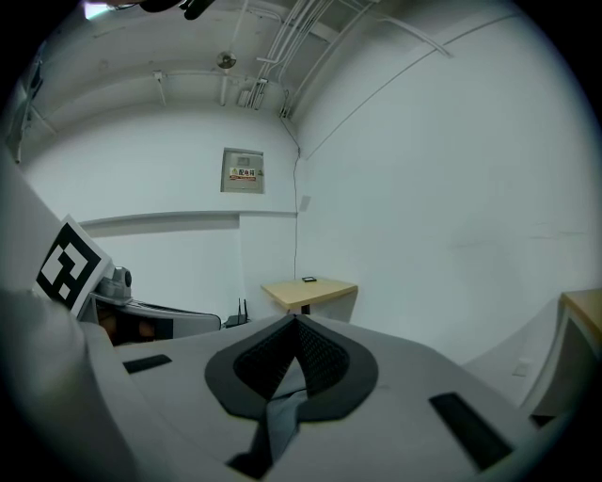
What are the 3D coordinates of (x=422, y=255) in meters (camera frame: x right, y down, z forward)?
(0.627, 0.066, 0.599)

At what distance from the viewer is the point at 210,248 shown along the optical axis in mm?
1186

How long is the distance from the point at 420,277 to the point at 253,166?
166.8 cm

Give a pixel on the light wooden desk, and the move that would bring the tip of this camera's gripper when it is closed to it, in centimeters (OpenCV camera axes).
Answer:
(310, 291), offset (7.3, 26.9, 80.4)

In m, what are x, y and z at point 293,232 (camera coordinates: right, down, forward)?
(-0.075, -0.104, 1.515)

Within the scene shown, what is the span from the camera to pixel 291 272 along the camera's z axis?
4.803 ft

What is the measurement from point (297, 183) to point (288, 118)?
3.370 ft

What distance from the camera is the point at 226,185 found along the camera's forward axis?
1.206 metres

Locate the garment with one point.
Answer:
(282, 414)

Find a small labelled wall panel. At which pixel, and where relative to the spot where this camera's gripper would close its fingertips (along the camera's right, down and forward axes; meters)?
(242, 170), offset (-0.585, -0.779, 1.181)

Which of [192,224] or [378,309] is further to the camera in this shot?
[192,224]

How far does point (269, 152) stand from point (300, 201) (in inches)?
25.99

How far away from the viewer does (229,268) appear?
1255 millimetres

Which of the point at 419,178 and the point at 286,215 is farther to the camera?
the point at 286,215

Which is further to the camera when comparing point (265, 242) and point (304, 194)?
point (304, 194)

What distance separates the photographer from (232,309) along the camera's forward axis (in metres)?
1.224

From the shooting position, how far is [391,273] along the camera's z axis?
76.1cm

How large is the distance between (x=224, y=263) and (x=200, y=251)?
242mm

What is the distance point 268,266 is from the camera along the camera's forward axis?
1363 mm

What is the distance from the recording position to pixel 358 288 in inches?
38.64
